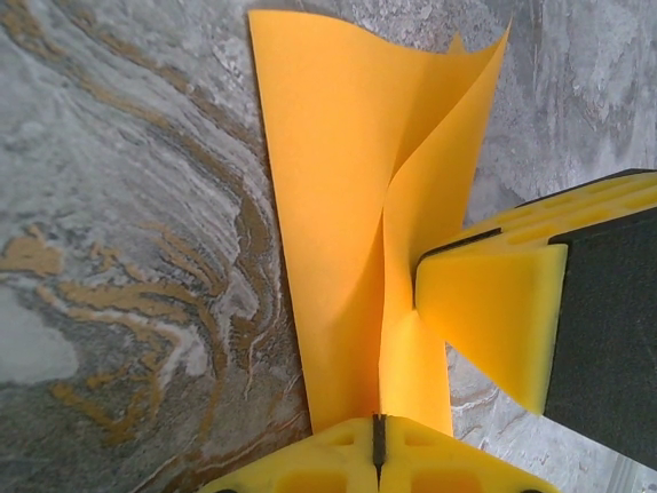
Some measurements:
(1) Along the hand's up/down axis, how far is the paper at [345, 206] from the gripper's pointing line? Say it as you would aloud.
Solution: Up by five centimetres
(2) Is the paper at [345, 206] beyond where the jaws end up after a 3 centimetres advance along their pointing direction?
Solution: No
